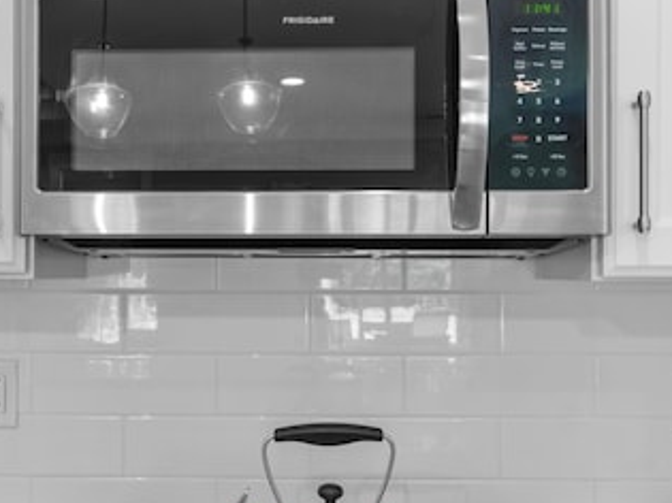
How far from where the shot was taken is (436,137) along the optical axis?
1.11 m

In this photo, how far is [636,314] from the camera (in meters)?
1.48

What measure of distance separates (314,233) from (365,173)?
107mm

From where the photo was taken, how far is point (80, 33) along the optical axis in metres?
1.12

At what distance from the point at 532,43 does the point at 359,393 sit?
0.66 meters

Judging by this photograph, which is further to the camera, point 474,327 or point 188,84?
point 474,327

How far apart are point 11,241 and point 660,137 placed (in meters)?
0.92

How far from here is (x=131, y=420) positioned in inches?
56.7

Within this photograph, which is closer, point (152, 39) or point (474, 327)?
point (152, 39)

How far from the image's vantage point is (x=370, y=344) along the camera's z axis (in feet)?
4.79

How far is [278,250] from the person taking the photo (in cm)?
133

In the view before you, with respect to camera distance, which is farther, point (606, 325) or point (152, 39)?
point (606, 325)

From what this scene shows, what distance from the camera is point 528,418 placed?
4.79 ft

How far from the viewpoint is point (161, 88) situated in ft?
3.67

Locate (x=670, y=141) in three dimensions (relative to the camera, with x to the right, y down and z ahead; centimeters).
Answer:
(46, -15, 117)

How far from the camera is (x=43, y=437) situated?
4.71 feet

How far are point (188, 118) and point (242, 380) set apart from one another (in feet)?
1.75

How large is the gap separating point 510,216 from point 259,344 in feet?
1.80

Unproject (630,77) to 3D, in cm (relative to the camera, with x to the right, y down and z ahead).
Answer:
(41, -24, 117)

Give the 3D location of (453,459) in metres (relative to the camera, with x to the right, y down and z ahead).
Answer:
(0.21, 0.37, 1.45)

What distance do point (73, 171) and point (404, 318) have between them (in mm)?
643
